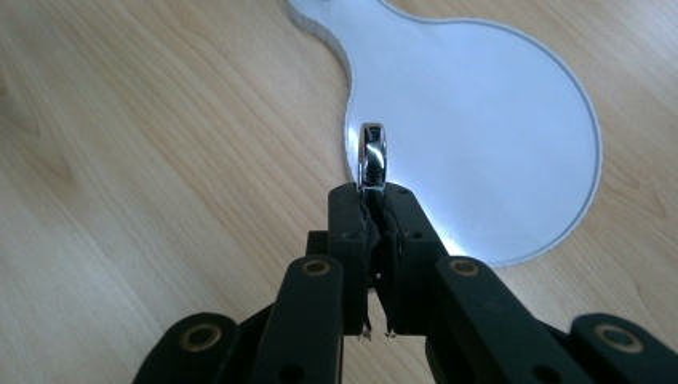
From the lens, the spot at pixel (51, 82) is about 23.7 centimeters away.
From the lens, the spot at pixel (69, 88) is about 23.7 centimeters away.
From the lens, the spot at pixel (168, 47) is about 24.5 centimeters away.
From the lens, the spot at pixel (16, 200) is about 22.3 centimeters away.
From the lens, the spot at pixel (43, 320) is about 21.0 centimeters away.
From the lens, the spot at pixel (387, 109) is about 22.9 centimeters away.
